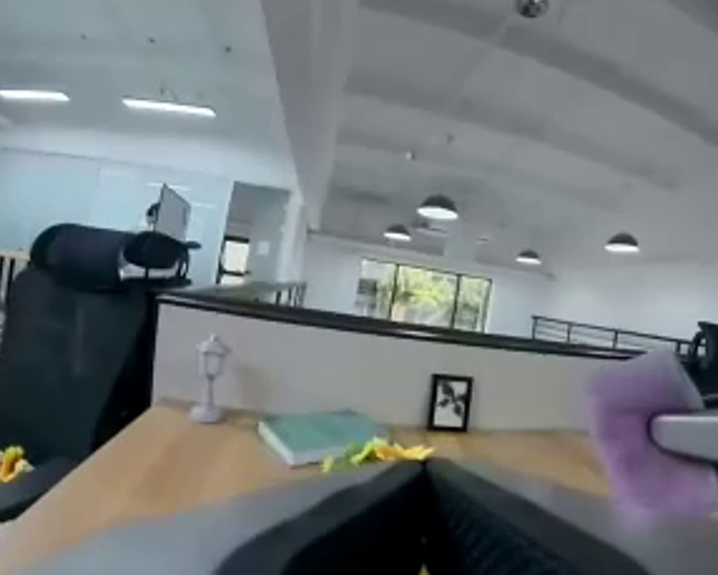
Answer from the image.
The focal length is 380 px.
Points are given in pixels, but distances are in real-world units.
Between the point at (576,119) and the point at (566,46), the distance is 1.26 meters.
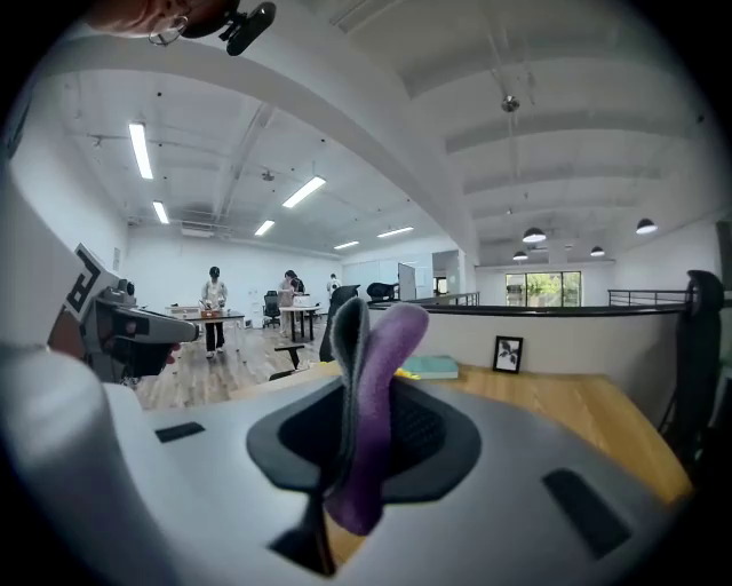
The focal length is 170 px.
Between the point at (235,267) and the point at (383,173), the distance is 5.27 meters.
